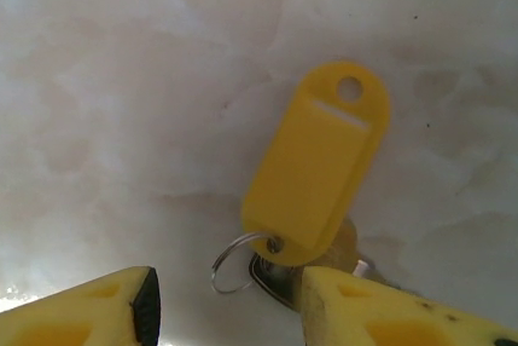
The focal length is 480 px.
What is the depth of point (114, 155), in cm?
11.6
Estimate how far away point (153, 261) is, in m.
0.114
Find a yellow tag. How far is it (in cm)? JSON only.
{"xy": [313, 168], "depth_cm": 10.5}
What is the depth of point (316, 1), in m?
0.111
